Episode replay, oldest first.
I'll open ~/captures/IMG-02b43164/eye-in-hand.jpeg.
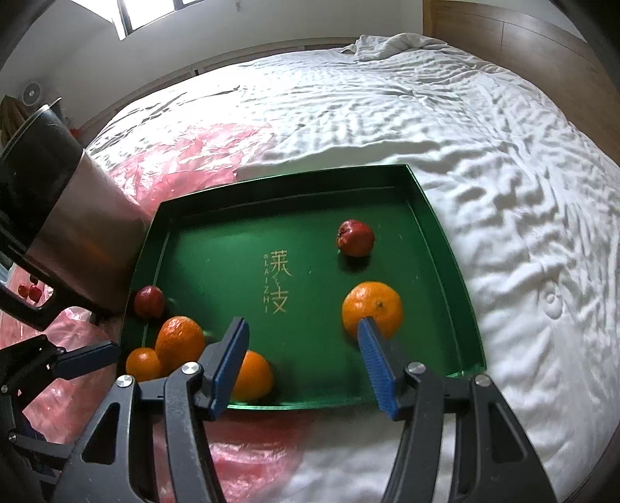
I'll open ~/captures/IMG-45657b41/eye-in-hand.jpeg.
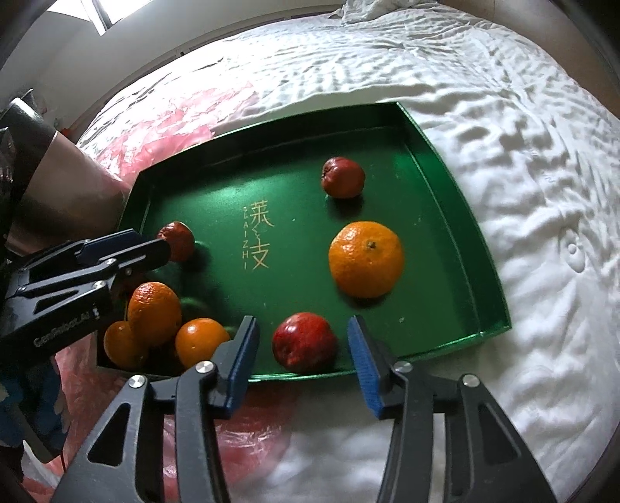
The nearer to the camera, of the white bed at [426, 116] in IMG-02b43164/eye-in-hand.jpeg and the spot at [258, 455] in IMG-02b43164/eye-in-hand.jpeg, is the spot at [258, 455] in IMG-02b43164/eye-in-hand.jpeg.
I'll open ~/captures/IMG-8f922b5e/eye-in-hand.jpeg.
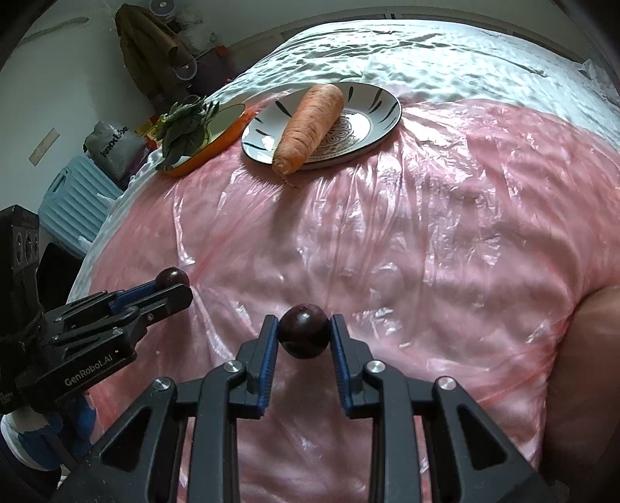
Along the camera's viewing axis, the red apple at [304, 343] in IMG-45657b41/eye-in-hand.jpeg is 11cm out.
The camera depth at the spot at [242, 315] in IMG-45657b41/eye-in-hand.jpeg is 15cm.
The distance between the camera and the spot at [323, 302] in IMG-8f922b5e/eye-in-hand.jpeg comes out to 14cm.
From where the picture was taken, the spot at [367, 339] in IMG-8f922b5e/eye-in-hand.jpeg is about 12cm away.
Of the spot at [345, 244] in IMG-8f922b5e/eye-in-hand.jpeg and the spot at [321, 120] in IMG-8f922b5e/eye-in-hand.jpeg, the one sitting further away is the spot at [321, 120] in IMG-8f922b5e/eye-in-hand.jpeg.
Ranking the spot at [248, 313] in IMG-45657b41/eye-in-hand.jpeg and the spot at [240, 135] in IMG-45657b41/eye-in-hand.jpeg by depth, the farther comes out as the spot at [240, 135] in IMG-45657b41/eye-in-hand.jpeg.
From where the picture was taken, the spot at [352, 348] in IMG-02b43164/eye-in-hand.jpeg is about 17cm away.
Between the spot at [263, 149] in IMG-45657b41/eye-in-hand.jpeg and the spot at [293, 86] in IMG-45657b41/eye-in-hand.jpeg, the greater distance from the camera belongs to the spot at [293, 86] in IMG-45657b41/eye-in-hand.jpeg.
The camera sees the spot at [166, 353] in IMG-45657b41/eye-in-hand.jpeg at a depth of 15cm.
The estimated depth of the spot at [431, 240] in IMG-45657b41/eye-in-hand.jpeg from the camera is 15cm.
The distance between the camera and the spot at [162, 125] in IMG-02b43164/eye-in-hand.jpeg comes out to 48cm.
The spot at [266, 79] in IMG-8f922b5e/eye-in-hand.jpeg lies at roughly 36cm from the camera.
